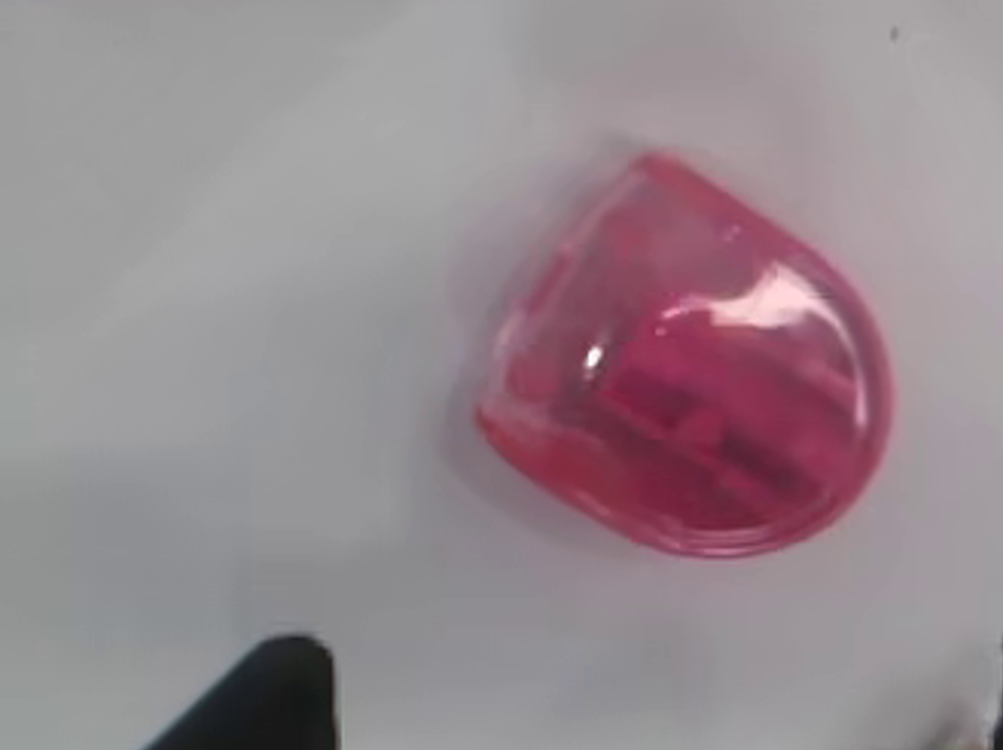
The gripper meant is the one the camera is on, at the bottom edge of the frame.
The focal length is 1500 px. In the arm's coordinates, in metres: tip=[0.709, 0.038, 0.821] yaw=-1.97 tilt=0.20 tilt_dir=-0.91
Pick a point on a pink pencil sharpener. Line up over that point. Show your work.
Pink pencil sharpener: at (687, 361)
Spot straight below the gripper: (618, 533)
Error right in the picture: about 0.005 m
Error up in the picture: about 0.024 m
Picture right, in the arm's axes = (cos(yaw), sin(yaw)) = (cos(-1.97), sin(-1.97)) = (-0.389, -0.921)
Picture up, in the arm's axes = (-sin(yaw), cos(yaw)) = (0.921, -0.389)
Move = error right * picture right + error up * picture up = 0.005 * (-0.389, -0.921) + 0.024 * (0.921, -0.389) = (0.020, -0.014) m
Target = tip + move = (0.709, 0.038) + (0.020, -0.014) = (0.729, 0.024) m
Distance to move = sqrt(0.020^2 + (-0.014)^2) = 0.024 m
Lined up to begin with (within 0.02 m)? 0.024 >= 0.02, so no
